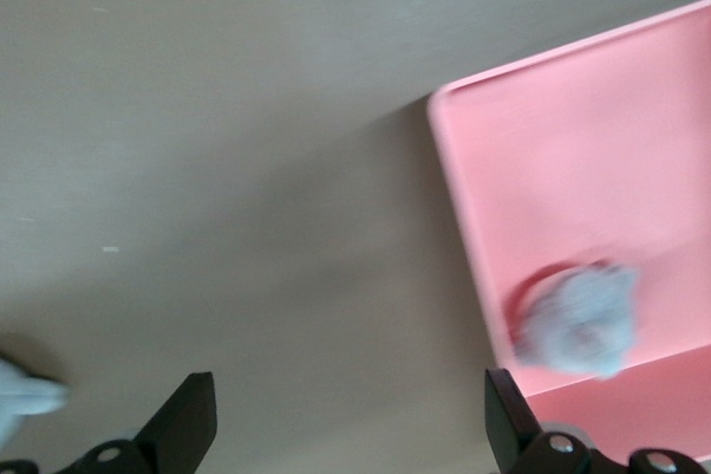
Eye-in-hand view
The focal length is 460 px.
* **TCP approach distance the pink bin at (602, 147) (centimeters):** 21.1
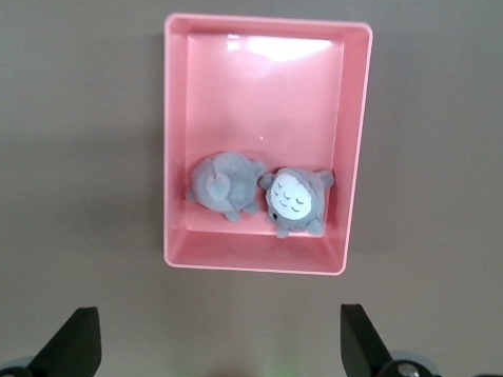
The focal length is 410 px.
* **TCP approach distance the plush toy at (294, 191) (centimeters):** 38.7
